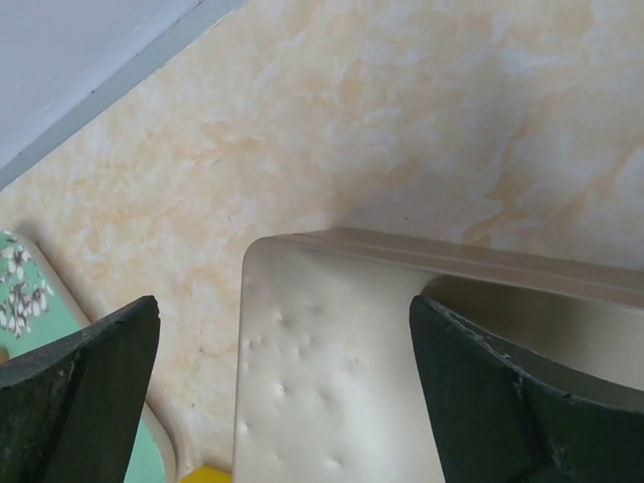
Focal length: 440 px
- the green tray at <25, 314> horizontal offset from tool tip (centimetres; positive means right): -27.3
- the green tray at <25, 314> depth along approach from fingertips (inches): 5.9
